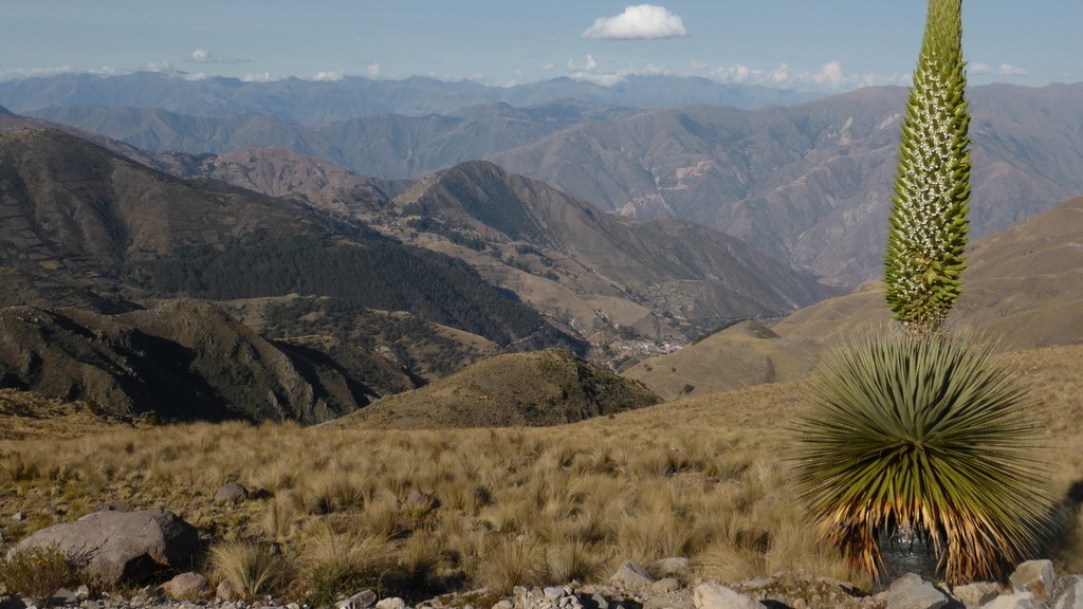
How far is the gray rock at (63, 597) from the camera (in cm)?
605.3
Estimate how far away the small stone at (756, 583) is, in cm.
655.1
